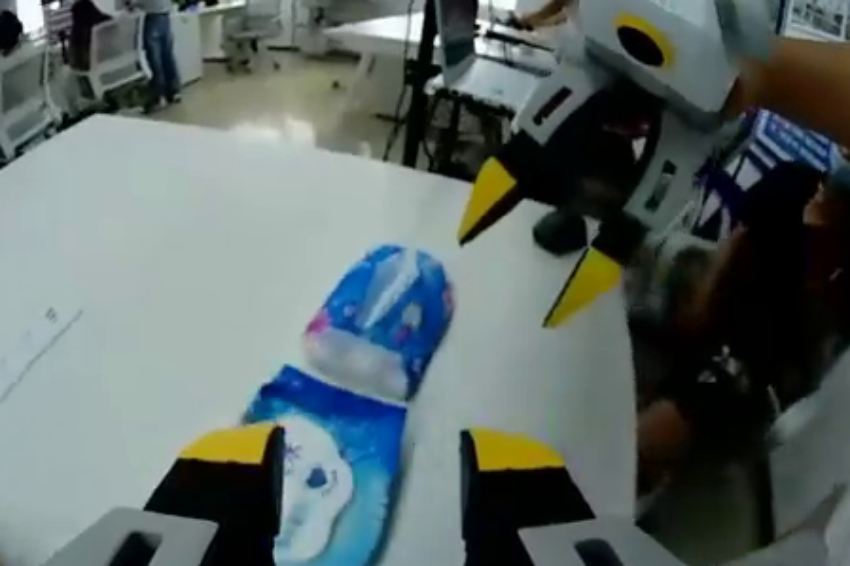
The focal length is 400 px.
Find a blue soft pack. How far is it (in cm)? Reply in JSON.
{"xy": [375, 334], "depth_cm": 31.1}
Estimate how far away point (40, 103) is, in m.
1.645
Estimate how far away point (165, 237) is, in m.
0.460
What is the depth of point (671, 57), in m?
0.108
